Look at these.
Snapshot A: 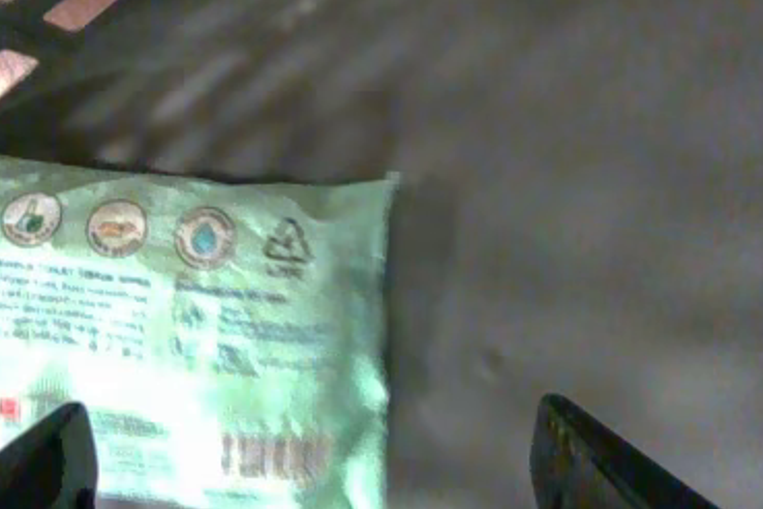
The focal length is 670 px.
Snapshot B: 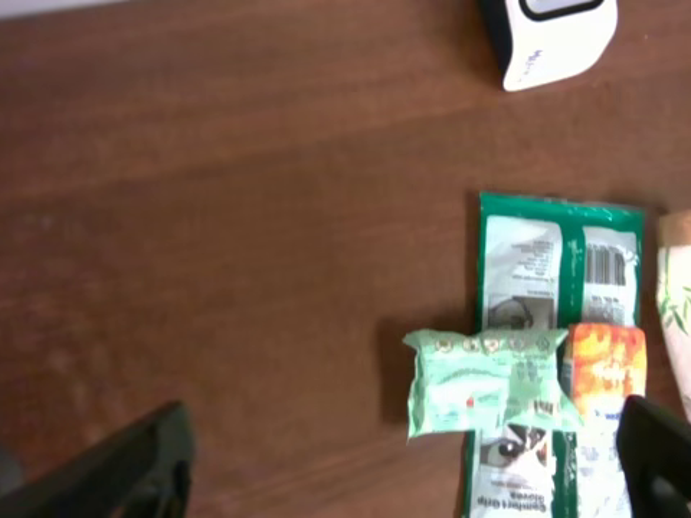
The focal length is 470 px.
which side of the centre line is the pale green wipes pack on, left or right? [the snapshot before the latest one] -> left
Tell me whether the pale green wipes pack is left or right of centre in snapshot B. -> right
